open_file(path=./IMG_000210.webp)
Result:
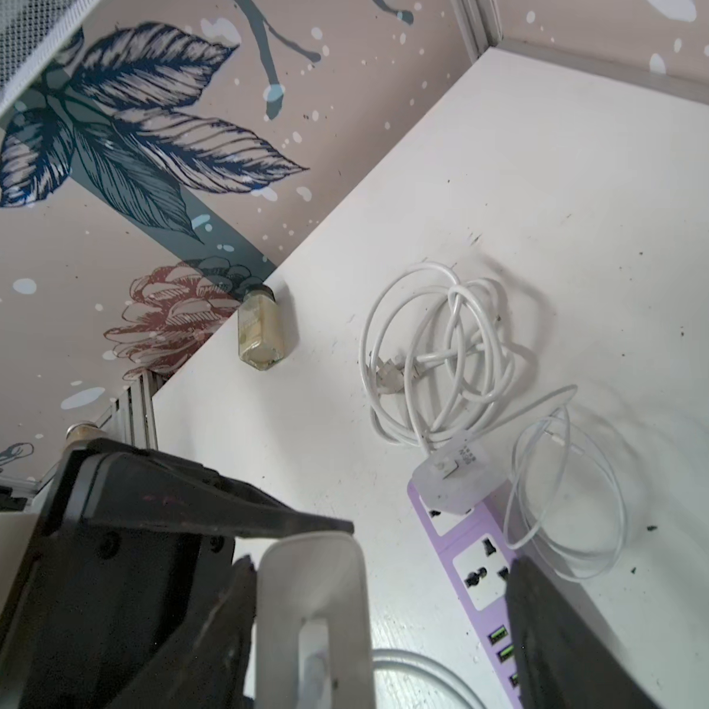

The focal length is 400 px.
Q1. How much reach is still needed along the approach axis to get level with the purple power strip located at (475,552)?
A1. About 128 mm

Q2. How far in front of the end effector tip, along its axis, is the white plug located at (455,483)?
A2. About 128 mm

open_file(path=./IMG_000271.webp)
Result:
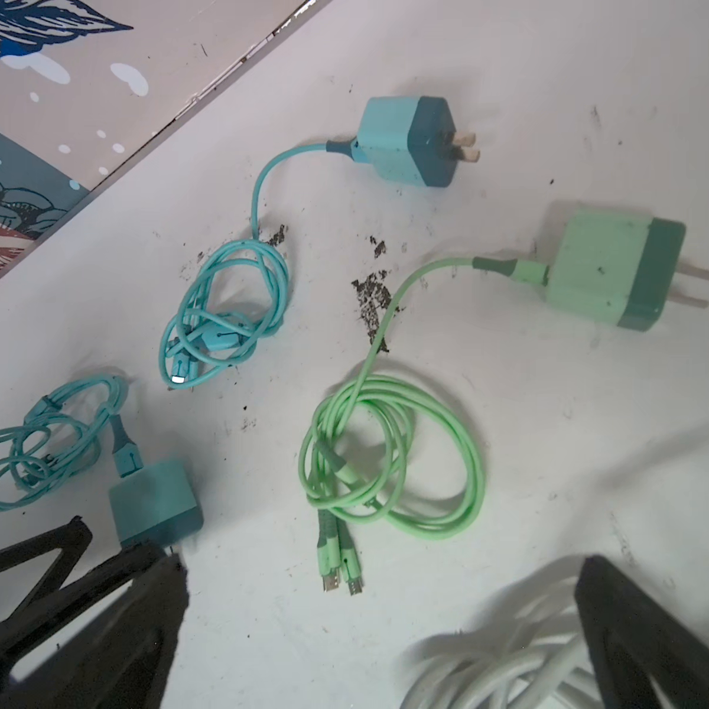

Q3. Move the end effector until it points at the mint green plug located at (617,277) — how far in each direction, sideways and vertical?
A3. 96 mm to the right / 39 mm up

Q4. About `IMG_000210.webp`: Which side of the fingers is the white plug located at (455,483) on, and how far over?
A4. 45 mm to the right

